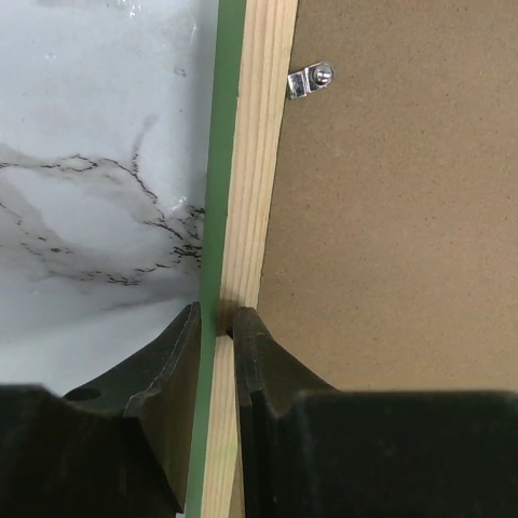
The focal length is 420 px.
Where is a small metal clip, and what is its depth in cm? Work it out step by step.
Location: (315, 76)
Endpoints: (288, 88), (333, 69)
Apparent size = √((333 − 288)² + (88 − 69)²) = 49 px
Physical size ≈ 1.8 cm
Distance = focal length × physical size ÷ apparent size = 420 × 1.8 ÷ 49 = 15.4 cm
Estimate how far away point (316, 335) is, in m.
0.198
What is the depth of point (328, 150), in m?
0.160
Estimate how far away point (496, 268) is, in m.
0.211
